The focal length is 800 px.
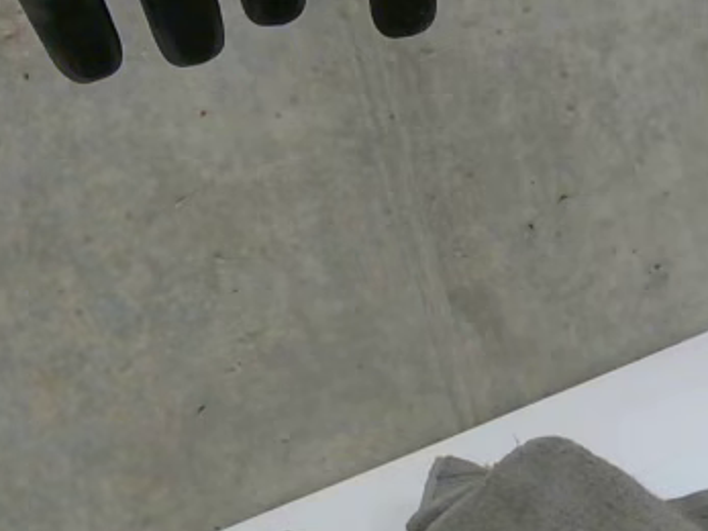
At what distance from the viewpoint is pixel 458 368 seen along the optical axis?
0.69 m

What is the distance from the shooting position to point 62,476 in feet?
2.06

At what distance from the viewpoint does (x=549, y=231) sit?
0.69 metres

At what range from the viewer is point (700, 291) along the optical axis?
0.74 meters

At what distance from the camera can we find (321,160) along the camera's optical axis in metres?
0.64

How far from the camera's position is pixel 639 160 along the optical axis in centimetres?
70.6

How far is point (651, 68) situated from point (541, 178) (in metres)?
0.14

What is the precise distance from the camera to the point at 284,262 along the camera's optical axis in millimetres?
645

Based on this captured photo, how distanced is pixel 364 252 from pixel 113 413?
23.0 centimetres

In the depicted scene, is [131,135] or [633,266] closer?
[131,135]

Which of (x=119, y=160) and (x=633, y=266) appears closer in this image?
(x=119, y=160)

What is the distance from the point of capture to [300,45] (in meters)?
0.63

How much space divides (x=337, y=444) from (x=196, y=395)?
123 millimetres

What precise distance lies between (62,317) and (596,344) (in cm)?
45.1

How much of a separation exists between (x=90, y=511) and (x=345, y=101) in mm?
375

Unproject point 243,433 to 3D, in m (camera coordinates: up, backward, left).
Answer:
(-0.135, -0.654, 0.087)

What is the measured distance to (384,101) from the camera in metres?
0.65

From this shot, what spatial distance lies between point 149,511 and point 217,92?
0.33 m

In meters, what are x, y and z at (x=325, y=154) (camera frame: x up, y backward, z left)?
(0.088, -0.641, 0.022)

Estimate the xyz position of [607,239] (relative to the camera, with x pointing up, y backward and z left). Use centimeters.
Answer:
(2.3, -70.8, -22.9)
